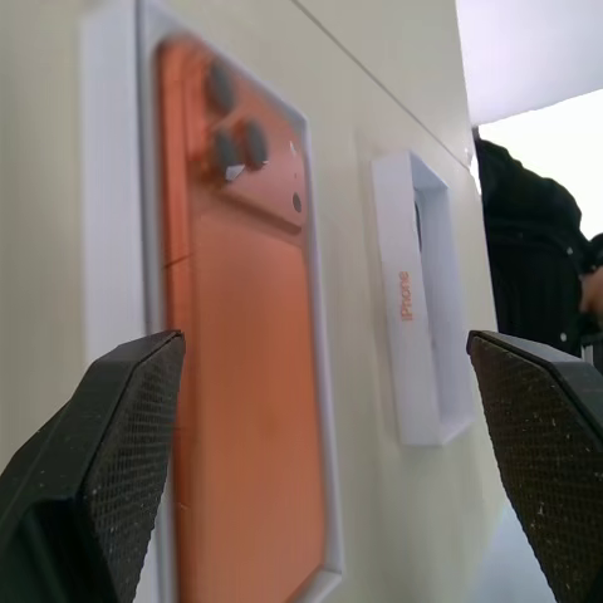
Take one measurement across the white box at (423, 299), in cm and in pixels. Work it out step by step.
Real span ≈ 18.7 cm
Opposite edges: (409, 153), (438, 444)
Span in pixels = √((438 - 409)² + (444 - 153)²) = 292 px
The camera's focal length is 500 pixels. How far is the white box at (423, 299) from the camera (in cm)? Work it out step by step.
Depth = focal length · real span / span in pixels = 500 · 18.7 / 292 = 32.0 cm
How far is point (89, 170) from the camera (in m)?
0.134
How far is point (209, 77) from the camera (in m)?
0.137
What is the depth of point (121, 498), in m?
0.066
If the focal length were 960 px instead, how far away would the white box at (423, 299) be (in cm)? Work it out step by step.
Depth = focal length · real span / span in pixels = 960 · 18.7 / 292 = 61.5 cm
